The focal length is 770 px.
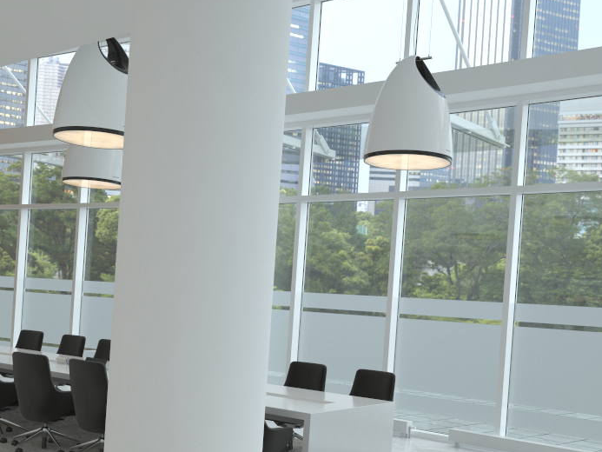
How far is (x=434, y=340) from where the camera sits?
33.0ft

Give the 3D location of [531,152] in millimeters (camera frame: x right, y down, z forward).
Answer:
(2764, -865, 9653)

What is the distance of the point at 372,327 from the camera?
34.8 ft

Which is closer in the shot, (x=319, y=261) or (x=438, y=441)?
(x=438, y=441)

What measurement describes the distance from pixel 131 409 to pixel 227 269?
65 centimetres

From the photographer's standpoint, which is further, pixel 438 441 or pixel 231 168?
pixel 438 441

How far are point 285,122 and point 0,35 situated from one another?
7.12 m

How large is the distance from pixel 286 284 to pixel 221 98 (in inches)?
342

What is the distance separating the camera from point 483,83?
31.3 feet

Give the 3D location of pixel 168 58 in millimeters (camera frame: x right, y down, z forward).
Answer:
(-503, -626, 2965)

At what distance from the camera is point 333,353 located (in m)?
10.9

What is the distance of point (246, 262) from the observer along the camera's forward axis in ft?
9.70

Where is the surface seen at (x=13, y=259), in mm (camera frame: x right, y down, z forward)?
(-5666, 642, 14890)

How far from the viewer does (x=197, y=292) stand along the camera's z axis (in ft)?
9.38

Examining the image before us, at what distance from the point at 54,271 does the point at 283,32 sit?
1214cm

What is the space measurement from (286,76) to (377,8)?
8.42 m

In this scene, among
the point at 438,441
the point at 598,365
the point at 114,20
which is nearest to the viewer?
the point at 114,20

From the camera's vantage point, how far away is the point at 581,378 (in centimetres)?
890

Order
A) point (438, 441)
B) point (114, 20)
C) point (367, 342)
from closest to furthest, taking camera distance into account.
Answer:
point (114, 20)
point (438, 441)
point (367, 342)

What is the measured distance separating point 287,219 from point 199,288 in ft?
28.9

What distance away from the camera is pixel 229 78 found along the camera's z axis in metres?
2.96

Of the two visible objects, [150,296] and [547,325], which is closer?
[150,296]

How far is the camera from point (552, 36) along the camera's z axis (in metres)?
9.70
